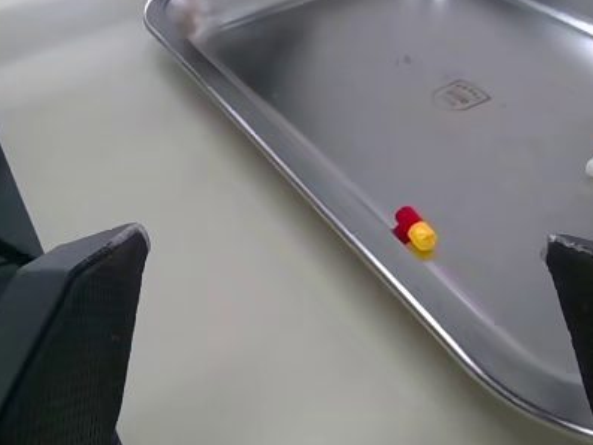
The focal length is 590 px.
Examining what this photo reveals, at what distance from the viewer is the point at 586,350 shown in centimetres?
9.0

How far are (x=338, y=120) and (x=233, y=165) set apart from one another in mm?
49

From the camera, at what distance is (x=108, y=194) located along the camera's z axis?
0.766ft

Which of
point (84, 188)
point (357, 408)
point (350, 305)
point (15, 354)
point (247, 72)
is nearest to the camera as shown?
point (15, 354)

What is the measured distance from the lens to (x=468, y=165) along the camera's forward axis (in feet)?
0.73

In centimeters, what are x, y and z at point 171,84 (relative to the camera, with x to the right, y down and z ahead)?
(-6.3, -6.9, 29.0)

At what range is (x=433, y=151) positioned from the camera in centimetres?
22.9

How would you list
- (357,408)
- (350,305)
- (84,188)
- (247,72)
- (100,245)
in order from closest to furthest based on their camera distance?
(100,245), (357,408), (350,305), (84,188), (247,72)

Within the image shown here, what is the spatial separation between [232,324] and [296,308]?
0.02m

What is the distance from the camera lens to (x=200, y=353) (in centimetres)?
17.6

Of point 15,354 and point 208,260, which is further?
point 208,260

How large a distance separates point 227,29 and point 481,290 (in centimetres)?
21.2

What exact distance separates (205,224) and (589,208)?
0.447 ft

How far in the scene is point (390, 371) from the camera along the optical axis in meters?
0.17

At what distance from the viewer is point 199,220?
0.714 ft

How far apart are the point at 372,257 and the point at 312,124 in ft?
0.33

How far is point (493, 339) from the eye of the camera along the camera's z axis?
0.14 meters

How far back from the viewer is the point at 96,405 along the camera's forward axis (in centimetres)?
7.7

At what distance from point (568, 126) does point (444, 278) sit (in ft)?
0.32

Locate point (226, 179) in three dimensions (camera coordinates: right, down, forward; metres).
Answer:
(-0.028, -0.017, 0.232)

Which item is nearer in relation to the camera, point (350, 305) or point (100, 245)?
point (100, 245)

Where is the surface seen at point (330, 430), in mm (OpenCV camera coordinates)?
(9, 55, 155)

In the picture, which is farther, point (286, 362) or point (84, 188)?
point (84, 188)
